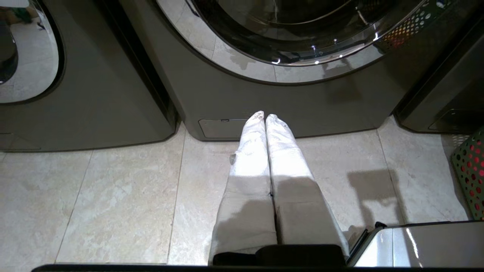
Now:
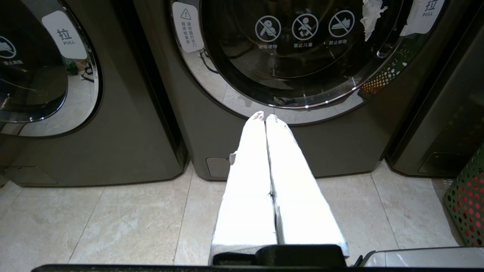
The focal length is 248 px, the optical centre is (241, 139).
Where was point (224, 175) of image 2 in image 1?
[219, 136]
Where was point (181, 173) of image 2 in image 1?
[173, 134]
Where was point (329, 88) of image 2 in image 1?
[344, 38]
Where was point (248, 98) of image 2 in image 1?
[245, 54]
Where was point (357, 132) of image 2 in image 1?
[370, 88]
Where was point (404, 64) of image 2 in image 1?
[440, 5]
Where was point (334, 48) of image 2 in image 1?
out of view
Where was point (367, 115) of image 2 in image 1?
[384, 69]
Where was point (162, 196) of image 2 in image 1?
[155, 159]
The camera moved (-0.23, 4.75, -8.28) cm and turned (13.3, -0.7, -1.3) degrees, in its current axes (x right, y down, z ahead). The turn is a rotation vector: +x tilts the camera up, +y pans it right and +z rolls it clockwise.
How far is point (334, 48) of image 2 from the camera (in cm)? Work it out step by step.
Same point in image 1: out of view, so can't triangulate
Estimated depth: about 52.9 cm
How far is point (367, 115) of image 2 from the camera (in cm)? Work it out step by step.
Same point in image 1: (384, 69)
Lens distortion: small
Without the rotation = (384, 69) rotated by (-13.3, 0.7, 1.3) degrees = (384, 131)
Disparity in x = 384 - 367 = 17 px
Pixels from centre = 384 - 241 = 143 px
Depth = (focal length * move right - pixels from centre * move ahead) / disparity = (248 * (-0.23) - 143 * (-8.28)) / 17 = (-57.04 - (-1184.04)) / 17 = 1127 / 17 = 66.3 cm
